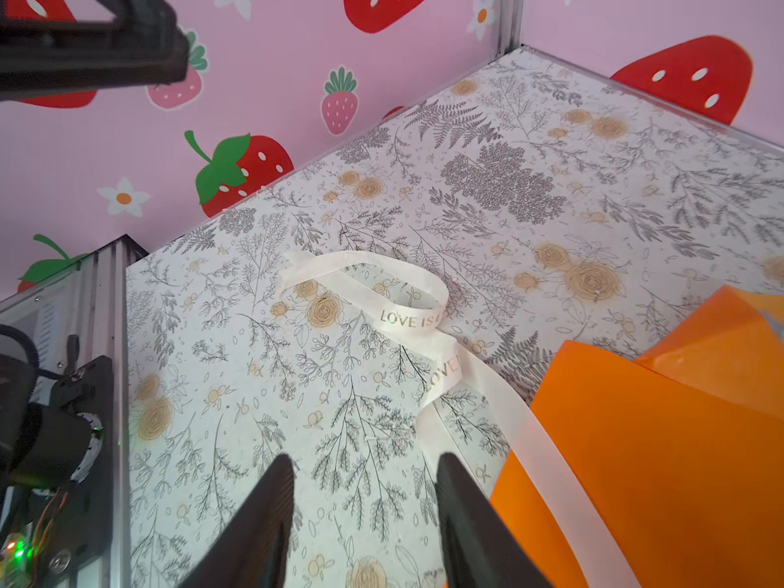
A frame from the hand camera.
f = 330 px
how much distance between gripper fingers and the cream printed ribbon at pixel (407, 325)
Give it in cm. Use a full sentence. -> The gap from the gripper tips to the cream printed ribbon at pixel (407, 325) is around 21.3 cm.
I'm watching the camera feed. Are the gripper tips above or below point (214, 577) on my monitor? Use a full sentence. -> The gripper tips appear above point (214, 577) in the frame.
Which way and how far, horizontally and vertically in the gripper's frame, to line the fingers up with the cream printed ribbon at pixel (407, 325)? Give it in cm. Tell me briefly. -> You'd move 4.3 cm to the right and 7.9 cm down.
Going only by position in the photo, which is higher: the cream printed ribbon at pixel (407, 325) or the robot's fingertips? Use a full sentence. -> In the photo, the cream printed ribbon at pixel (407, 325) appears higher than the robot's fingertips.
